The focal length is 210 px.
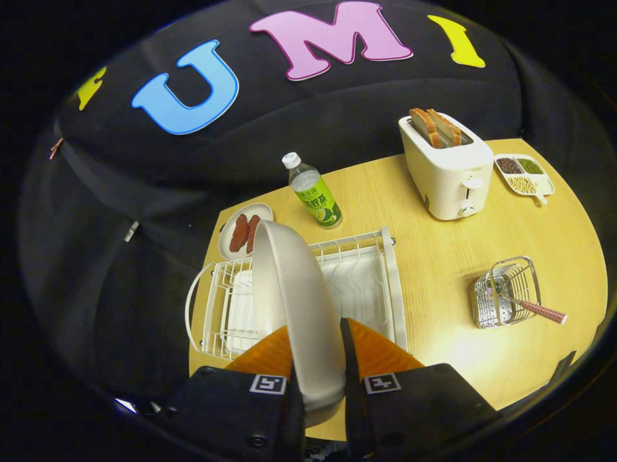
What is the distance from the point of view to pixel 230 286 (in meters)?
0.481

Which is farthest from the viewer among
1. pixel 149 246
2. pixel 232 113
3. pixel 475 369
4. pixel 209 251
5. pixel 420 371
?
pixel 149 246

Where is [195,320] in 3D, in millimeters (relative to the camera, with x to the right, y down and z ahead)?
(-351, 303, 516)

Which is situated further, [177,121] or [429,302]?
[177,121]

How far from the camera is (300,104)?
465 mm

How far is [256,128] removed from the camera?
526 millimetres

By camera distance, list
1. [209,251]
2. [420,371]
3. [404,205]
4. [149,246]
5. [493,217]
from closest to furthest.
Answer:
1. [420,371]
2. [493,217]
3. [404,205]
4. [209,251]
5. [149,246]

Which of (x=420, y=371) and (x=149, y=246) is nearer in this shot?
(x=420, y=371)

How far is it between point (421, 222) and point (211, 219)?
83.5cm

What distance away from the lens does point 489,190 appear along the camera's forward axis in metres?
0.336

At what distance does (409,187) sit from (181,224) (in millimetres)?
977

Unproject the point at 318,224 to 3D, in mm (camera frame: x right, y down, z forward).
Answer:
(23, -18, 486)

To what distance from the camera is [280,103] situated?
1.505 feet

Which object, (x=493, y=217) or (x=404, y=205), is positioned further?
(x=404, y=205)

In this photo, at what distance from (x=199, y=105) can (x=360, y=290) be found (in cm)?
66.9

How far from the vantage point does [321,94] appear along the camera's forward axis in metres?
0.434

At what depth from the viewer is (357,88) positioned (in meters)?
0.413

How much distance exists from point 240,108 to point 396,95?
421mm

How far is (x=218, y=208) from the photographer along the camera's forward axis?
831 millimetres

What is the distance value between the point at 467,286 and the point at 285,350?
0.324 meters

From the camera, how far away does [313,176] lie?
1.218ft

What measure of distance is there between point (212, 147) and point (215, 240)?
1.172ft

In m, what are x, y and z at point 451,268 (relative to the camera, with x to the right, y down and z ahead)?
(0.244, 0.072, 0.296)
